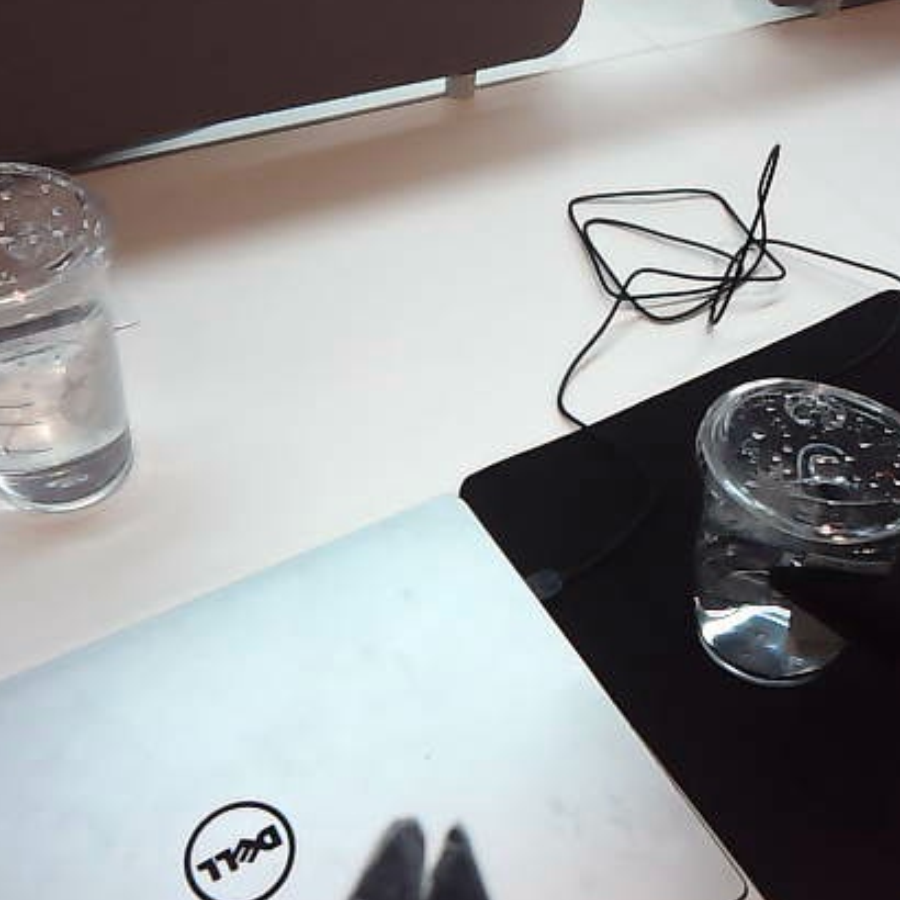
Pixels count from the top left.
Measured along the approach axis, the fingertips are short of the closed Dell laptop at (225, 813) by 0.210 metres.
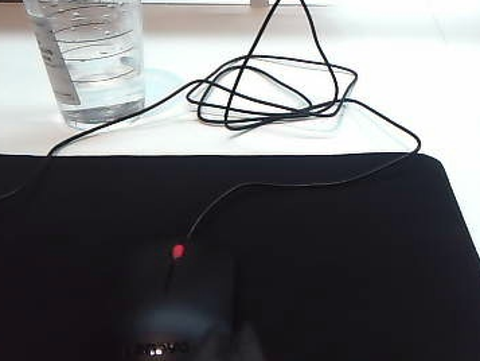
Measured along the approach axis, the fingertips are short of the mouse at (170, 310) by 0.119 metres.
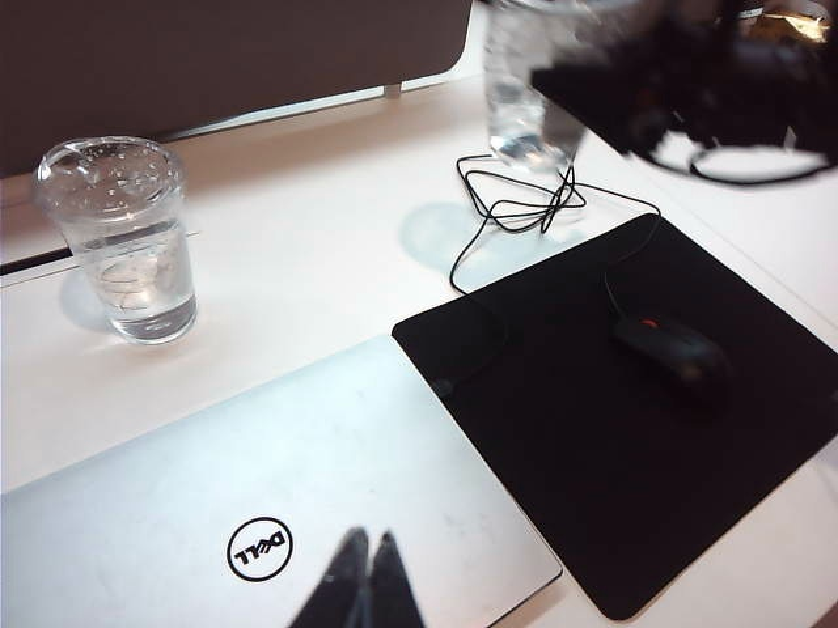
Measured along the approach axis, the fingertips are short of the cup by 0.351 metres.
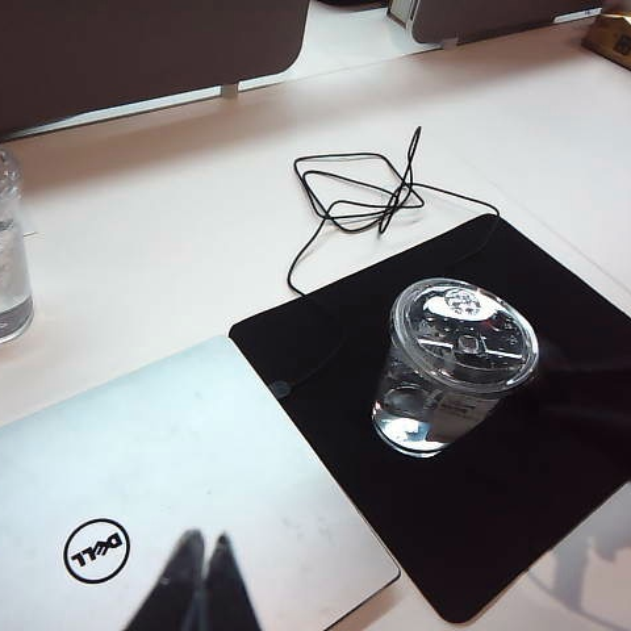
Measured along the approach axis, the fingertips are short of the cup by 0.253 metres.
